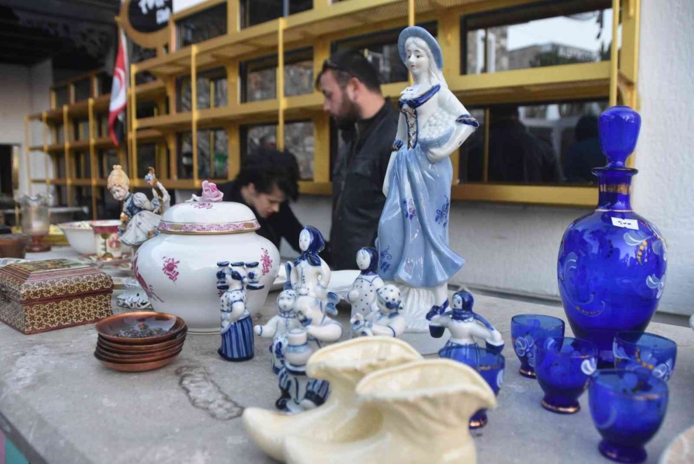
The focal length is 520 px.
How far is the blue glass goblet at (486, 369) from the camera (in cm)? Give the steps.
Opposite edges: (448, 340), (484, 425)
Real span ≈ 12.9 cm
Apparent span = √((484 − 448)² + (425 − 340)²) = 92 px
Distance from the camera = focal length × real span ÷ apparent span = 520 × 12.9 ÷ 92 = 72.9 cm
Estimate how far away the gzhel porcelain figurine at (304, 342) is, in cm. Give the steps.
Opposite edges: (318, 297), (292, 412)
Real span ≈ 17.6 cm
Apparent span = √((318 − 292)² + (412 − 297)²) = 118 px
Distance from the camera = focal length × real span ÷ apparent span = 520 × 17.6 ÷ 118 = 77.6 cm
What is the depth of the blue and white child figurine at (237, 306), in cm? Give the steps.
Opposite edges: (240, 262), (240, 361)
Real span ≈ 18.7 cm
Apparent span = 361 − 262 = 99 px
Distance from the camera = focal length × real span ÷ apparent span = 520 × 18.7 ÷ 99 = 98.2 cm
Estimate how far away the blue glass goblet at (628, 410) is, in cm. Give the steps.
Opposite edges: (628, 369), (628, 463)
Real span ≈ 11.3 cm
Apparent span = 463 − 369 = 94 px
Distance from the camera = focal length × real span ÷ apparent span = 520 × 11.3 ÷ 94 = 62.5 cm
